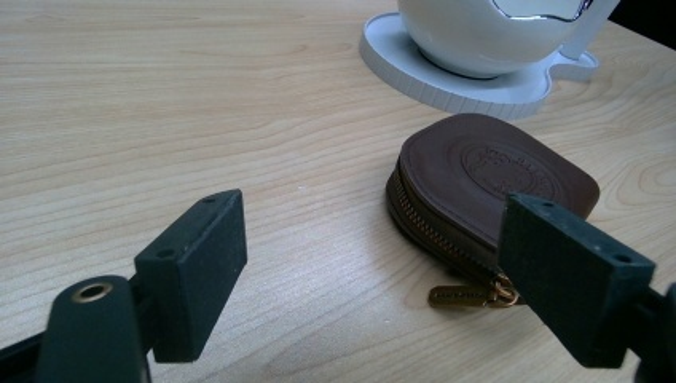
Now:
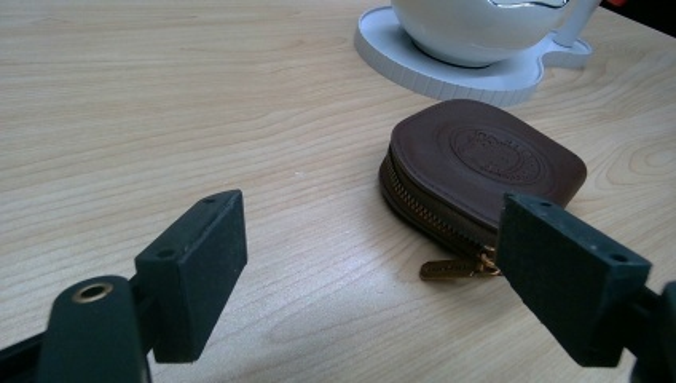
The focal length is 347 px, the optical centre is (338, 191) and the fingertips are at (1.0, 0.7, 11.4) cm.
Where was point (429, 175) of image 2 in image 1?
[440, 196]
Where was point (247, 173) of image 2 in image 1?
[248, 186]
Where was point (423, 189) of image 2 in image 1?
[433, 210]
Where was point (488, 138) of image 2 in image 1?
[500, 155]
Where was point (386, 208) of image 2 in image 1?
[393, 227]
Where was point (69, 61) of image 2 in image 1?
[63, 62]
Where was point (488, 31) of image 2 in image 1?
[497, 42]
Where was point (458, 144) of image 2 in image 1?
[469, 162]
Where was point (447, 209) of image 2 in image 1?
[459, 233]
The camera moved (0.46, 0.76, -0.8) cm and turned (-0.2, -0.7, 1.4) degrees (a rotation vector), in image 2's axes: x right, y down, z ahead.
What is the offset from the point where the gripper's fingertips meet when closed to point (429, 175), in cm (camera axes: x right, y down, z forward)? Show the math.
Same point in image 1: (440, 196)
Lens distortion: small
With the camera's turn undone = (440, 196) rotated by (0.2, 0.7, -1.4) degrees = (445, 192)
Disparity in y = 192 − 175 = 17 px
Pixels from centre = 192 − 191 = 1 px
Depth = (focal length × move down − pixels from centre × move ahead) ÷ disparity = (347 × 0.76 − 1 × (-0.8)) ÷ 17 = (263.72 − (-0.8)) ÷ 17 = 264.52 ÷ 17 = 15.6 cm
Right of the camera = (x − centre x) × depth ÷ focal length = (429 − 338) × 15.6 ÷ 347 = 4.1 cm
Down from the camera = (y − centre y) × depth ÷ focal length = (175 − 191) × 15.6 ÷ 347 = -0.7 cm
From the fingertips = (right, down, depth) − fingertips = (4.1, -0.7, 15.6) − (1.0, 0.7, 11.4) = (3.1, -1.4, 4.2) cm
Between the fingers? no
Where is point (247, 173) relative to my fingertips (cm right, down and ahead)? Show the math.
Same point in image 1: (248, 186)
Lens distortion: small
With the camera's turn undone = (248, 186) rotated by (0.2, 0.7, -1.4) degrees = (252, 187)
Disparity in y = 187 − 173 = 14 px
Pixels from centre = 187 − 191 = -4 px
Depth = (focal length × move down − pixels from centre × move ahead) ÷ disparity = (347 × 0.76 − (-4) × (-0.8)) ÷ 14 = (263.72 − 3.2) ÷ 14 = 260.52 ÷ 14 = 18.6 cm
Right of the camera = (x − centre x) × depth ÷ focal length = (247 − 338) × 18.6 ÷ 347 = -4.9 cm
Down from the camera = (y − centre y) × depth ÷ focal length = (173 − 191) × 18.6 ÷ 347 = -1.0 cm
From the fingertips = (right, down, depth) − fingertips = (-4.9, -1.0, 18.6) − (1.0, 0.7, 11.4) = (-5.9, -1.7, 7.2) cm
Between the fingers? no
